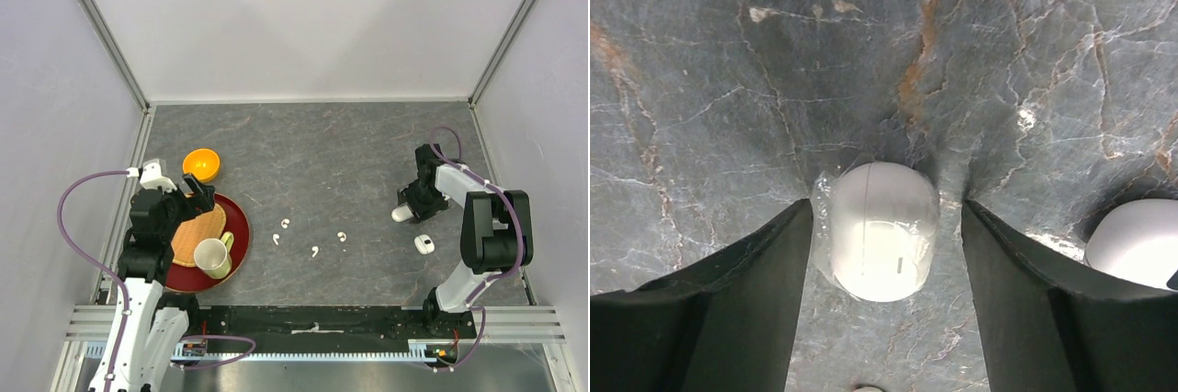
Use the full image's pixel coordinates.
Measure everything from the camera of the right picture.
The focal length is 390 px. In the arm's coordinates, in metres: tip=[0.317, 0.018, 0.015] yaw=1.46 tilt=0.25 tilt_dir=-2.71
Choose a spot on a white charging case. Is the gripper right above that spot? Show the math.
White charging case: at (879, 242)
Spot straight below the gripper: (886, 207)
Gap right in the picture ≈ 0.001 m
Gap up in the picture ≈ 0.004 m
Picture right, in the arm's axes = (cos(yaw), sin(yaw)) = (cos(1.46), sin(1.46)) = (0.111, 0.994)
Picture up, in the arm's axes = (-sin(yaw), cos(yaw)) = (-0.994, 0.111)
Move = gap right * picture right + gap up * picture up = 0.001 * (0.111, 0.994) + 0.004 * (-0.994, 0.111) = (-0.004, 0.001) m
Target = tip + move = (0.317, 0.018) + (-0.004, 0.001) = (0.313, 0.019) m
Length of the move = sqrt((-0.004)^2 + 0.001^2) = 0.004 m
Lined up (within 0.02 m)? 0.004 < 0.02, so yes
